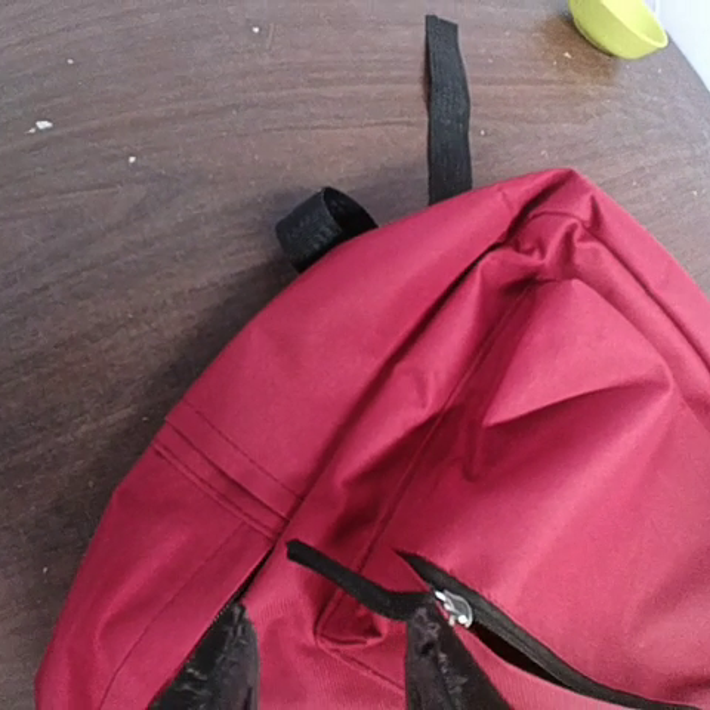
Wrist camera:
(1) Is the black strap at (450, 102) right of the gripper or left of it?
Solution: That's right.
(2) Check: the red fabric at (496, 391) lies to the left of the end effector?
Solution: no
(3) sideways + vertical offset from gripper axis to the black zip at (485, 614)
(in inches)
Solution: In the gripper's frame, pointing the fingers straight at the black zip at (485, 614) calls for a shift of 1.8 inches right and 1.3 inches down.
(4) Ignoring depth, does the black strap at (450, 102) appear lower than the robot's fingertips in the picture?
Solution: No.
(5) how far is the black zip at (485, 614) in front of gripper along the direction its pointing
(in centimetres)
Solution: Around 2.7 centimetres forward.
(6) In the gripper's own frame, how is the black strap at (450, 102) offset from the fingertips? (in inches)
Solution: Go 2.9 inches right, 5.0 inches up and 10.2 inches forward.
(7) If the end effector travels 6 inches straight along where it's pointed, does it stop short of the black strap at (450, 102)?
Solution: yes
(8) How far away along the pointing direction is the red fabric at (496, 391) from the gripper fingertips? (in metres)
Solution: Roughly 0.106 metres ahead of the tips.
